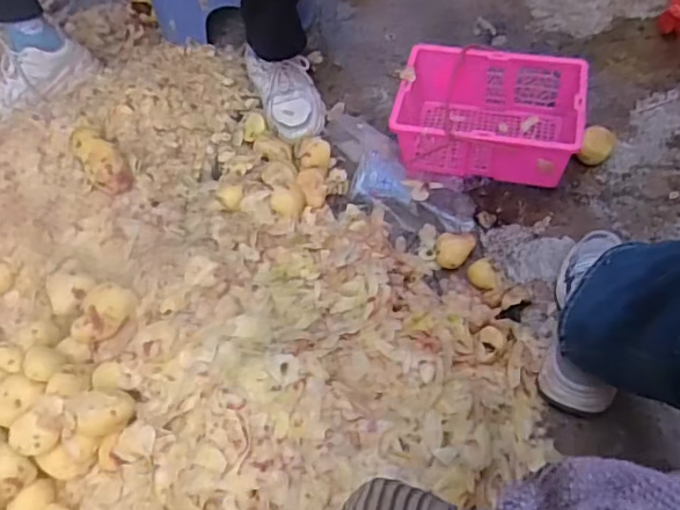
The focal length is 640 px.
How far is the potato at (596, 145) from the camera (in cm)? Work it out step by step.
Endpoints: (604, 126), (590, 166)
Real span ~ 6.6 cm
Span in the image = sqrt((604 - 590)**2 + (166 - 126)**2) = 42 px
Distance = focal length * real span / span in the image = 640 * 6.6 / 42 = 100.6 cm
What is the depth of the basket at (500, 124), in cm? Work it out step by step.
Endpoints: (389, 115), (586, 115)
Real span ~ 31.1 cm
Span in the image = 586 - 389 = 197 px
Distance = focal length * real span / span in the image = 640 * 31.1 / 197 = 101.0 cm
